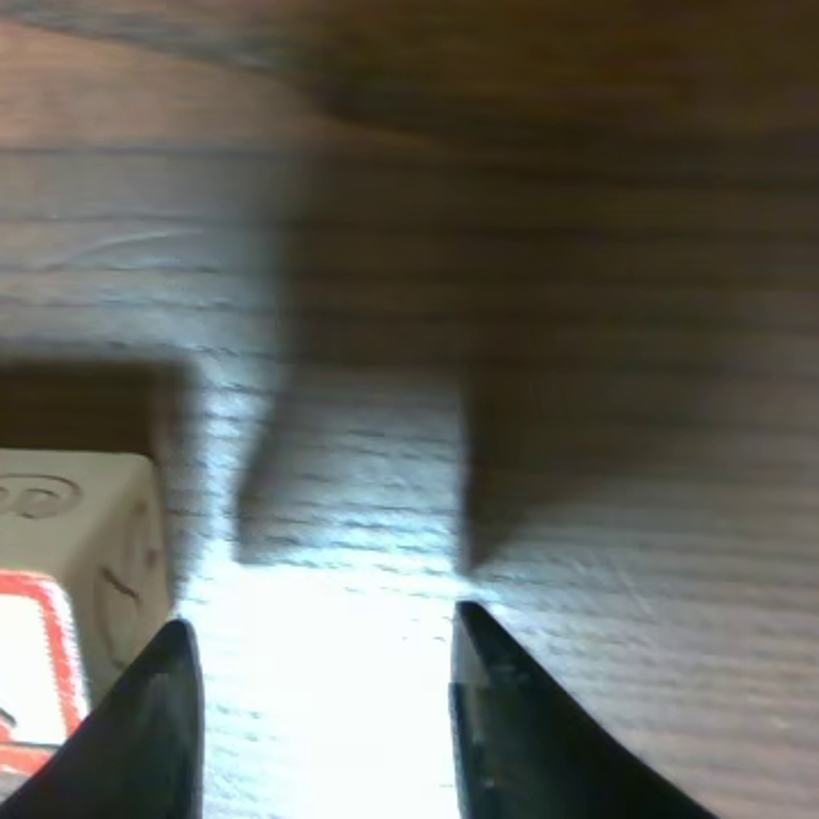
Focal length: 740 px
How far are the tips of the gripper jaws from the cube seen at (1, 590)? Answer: 39 millimetres
